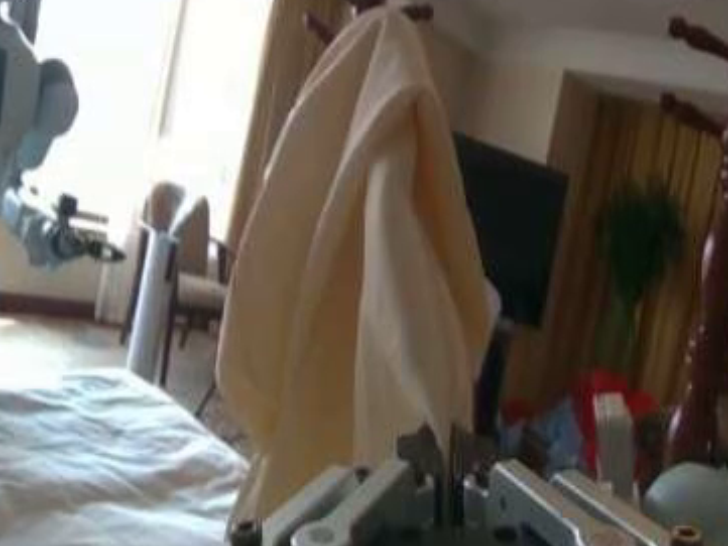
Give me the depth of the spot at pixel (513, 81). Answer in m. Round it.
~5.38 m.
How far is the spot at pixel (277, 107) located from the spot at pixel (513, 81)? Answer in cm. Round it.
~195 cm.
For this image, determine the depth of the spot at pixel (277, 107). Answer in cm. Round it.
~516 cm.
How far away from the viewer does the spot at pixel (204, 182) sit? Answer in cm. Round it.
~504 cm.
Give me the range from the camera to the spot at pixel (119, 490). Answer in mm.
~1204 mm.
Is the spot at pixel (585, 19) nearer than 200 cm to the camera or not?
No.
